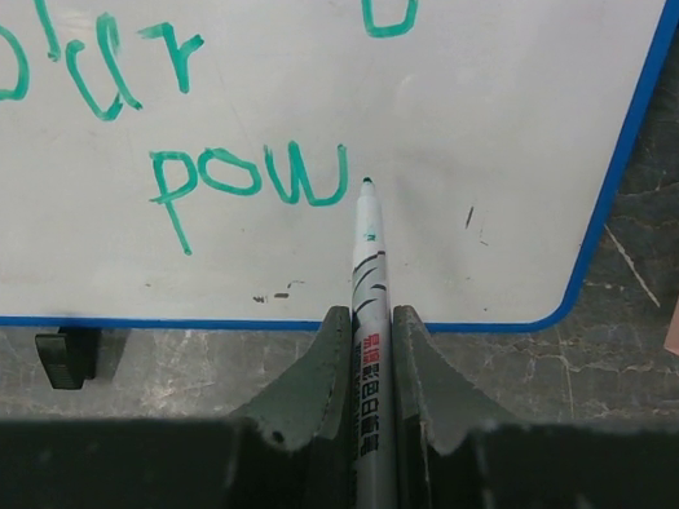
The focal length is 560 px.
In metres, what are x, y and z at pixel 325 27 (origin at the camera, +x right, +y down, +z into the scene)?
(-0.004, -0.071, 0.175)

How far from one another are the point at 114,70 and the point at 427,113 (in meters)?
0.10

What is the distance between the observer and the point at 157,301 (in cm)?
25.8

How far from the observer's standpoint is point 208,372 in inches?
11.03

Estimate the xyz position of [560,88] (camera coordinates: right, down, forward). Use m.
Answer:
(0.073, -0.055, 0.179)

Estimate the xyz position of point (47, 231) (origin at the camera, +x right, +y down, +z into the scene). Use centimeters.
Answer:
(-11.6, -0.9, 23.2)

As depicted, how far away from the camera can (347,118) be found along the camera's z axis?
19.5 centimetres

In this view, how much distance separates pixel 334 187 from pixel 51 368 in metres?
0.16

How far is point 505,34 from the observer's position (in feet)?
0.56

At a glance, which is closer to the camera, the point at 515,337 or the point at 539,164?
the point at 539,164

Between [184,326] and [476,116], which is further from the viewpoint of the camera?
[184,326]

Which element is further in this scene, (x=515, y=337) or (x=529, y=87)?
(x=515, y=337)

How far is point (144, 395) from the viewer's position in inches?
11.03

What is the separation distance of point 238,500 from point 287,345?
0.25m

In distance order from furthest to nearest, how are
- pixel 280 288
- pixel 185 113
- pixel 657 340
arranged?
1. pixel 657 340
2. pixel 280 288
3. pixel 185 113

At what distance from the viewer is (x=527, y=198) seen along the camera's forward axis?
0.684 ft

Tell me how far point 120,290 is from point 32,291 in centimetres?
3.8

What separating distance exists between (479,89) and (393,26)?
3.5cm

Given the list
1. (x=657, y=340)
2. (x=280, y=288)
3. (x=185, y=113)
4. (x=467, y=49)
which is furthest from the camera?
(x=657, y=340)

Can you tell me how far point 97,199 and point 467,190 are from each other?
0.14 meters

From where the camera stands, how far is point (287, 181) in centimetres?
21.3

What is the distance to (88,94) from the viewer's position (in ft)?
0.63

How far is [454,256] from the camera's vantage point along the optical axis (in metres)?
0.23
